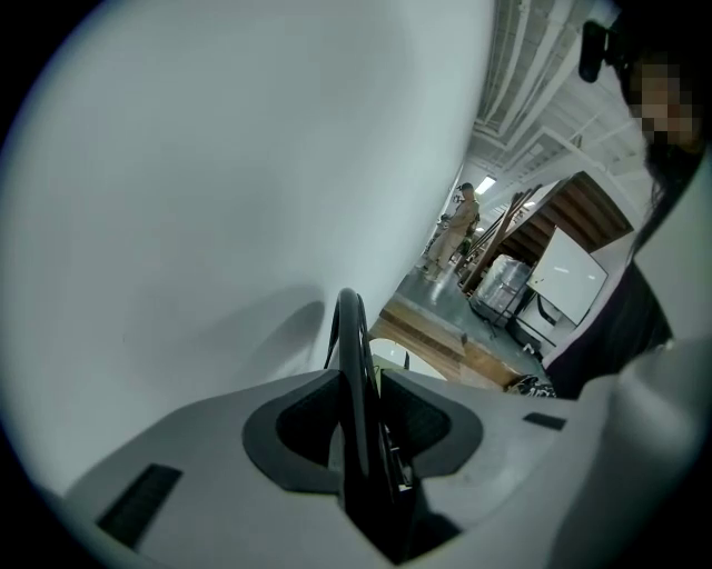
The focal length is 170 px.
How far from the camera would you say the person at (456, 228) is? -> About 2.626 m from the camera.
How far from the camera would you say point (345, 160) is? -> About 0.149 m from the camera.
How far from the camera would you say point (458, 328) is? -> About 1.838 m from the camera.
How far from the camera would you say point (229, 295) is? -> About 0.118 m from the camera.
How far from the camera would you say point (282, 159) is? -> About 0.093 m from the camera.
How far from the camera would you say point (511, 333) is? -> About 2.197 m from the camera.
